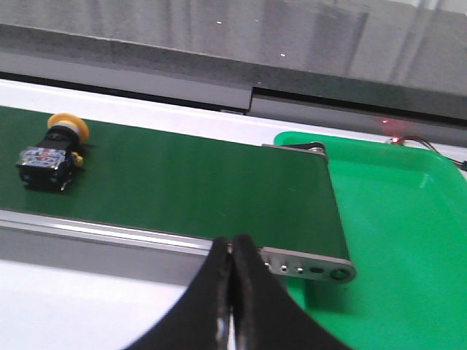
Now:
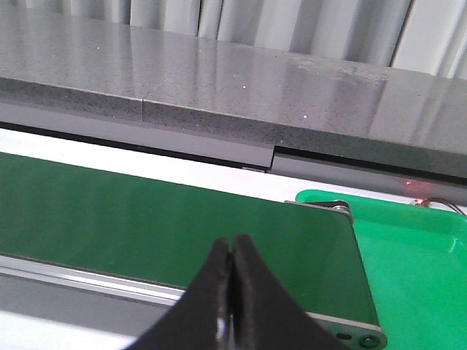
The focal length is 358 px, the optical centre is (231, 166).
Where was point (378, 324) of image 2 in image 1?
[348, 258]
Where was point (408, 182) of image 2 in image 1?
[384, 121]
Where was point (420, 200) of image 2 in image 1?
[395, 139]
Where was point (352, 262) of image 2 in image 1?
[326, 202]
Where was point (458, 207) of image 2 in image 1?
[431, 144]
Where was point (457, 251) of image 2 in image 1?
[427, 187]
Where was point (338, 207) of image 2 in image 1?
[314, 149]
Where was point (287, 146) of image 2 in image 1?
[265, 87]
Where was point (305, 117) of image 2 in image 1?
[283, 55]
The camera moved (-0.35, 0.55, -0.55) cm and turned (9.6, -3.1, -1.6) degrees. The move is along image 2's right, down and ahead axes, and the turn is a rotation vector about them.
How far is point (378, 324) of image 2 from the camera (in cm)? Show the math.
Match in image 1: (348, 258)
Lens distortion: small
Without the rotation = (348, 258) rotated by (-9.6, 3.1, 1.6) degrees = (374, 332)
Shift in y = 332 − 324 = 8 px, too small to triangulate
Estimated depth ≈ 28.5 cm
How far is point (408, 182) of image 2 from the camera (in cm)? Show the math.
Match in image 1: (384, 121)
Lens distortion: small
Without the rotation = (384, 121) rotated by (-9.6, 3.1, 1.6) degrees = (407, 186)
Shift in y = 186 − 182 = 4 px, too small to triangulate
Estimated depth ≈ 59.9 cm
